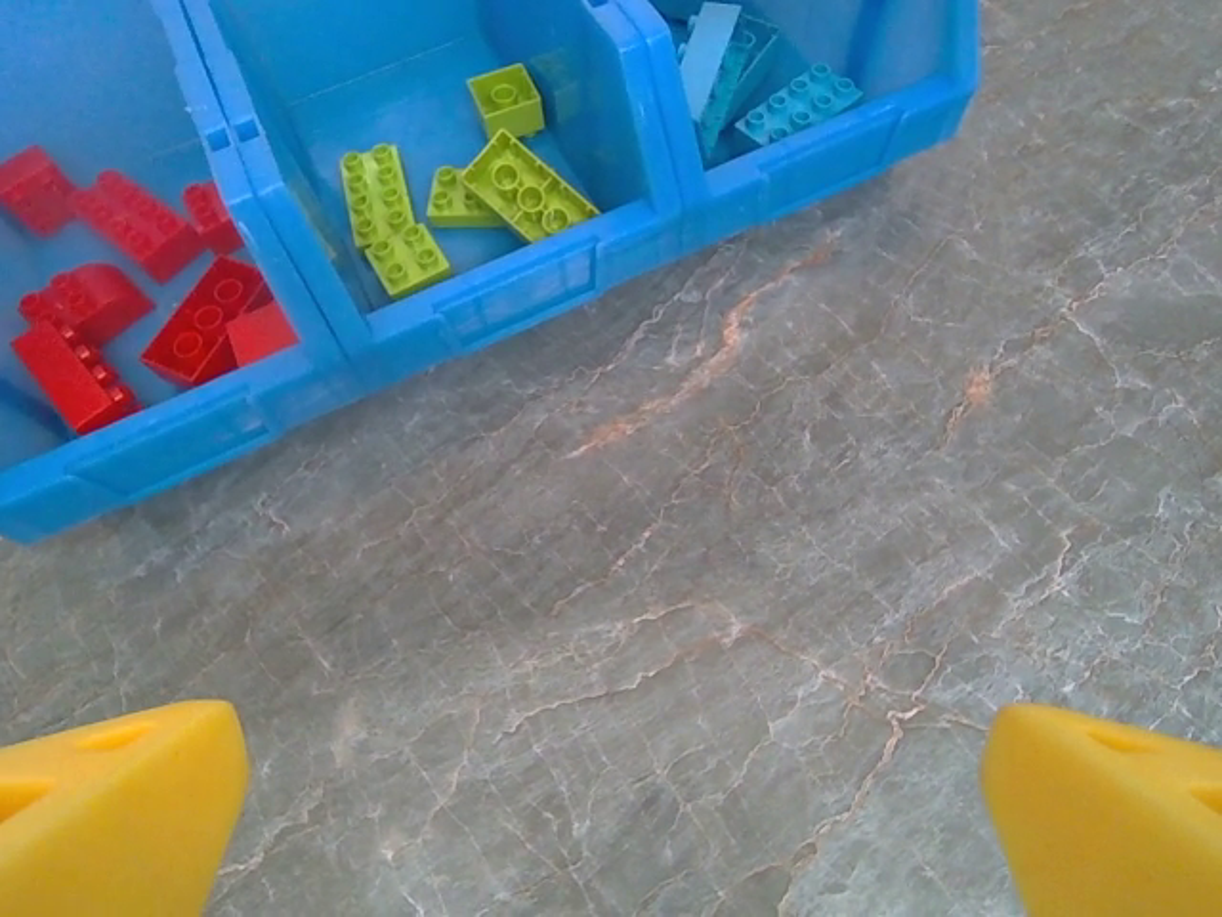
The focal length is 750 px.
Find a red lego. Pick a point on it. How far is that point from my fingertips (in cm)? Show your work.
Where the fingertips would meet: at (611, 738), depth: about 9.4 cm
Red lego: at (121, 211), depth: about 38.4 cm
Forward = object depth - fingertip depth = 38.4 - 9.4 = 29.0 cm
Right of the fingertips: about -24.9 cm
Down from the fingertips: about -16.3 cm
Straight-line distance = sqrt(forward^2 + right^2 + down^2) = sqrt(29.0^2 + (-24.9)^2 + (-16.3)^2) = 41.6 cm
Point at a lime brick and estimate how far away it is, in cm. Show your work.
Position in the image: (510, 180)
Edges: (506, 221), (551, 169)
Size in the image = sqrt((551 - 506)^2 + (221 - 169)^2) = 69 px
Actual size: about 3.2 cm
Depth = focal length * actual size / size in the image = 750 * 3.2 / 69 = 34.8 cm
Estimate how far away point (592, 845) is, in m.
0.269
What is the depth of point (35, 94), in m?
0.372
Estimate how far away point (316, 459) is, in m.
0.341
